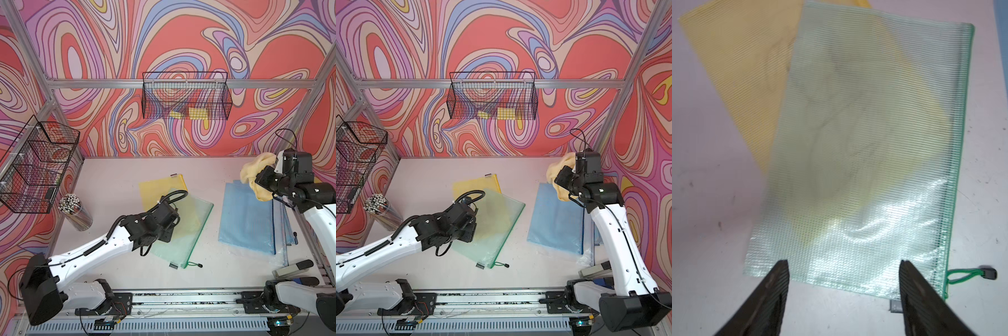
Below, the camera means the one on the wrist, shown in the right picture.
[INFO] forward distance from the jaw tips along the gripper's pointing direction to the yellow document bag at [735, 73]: 9 in
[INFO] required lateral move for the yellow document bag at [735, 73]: left
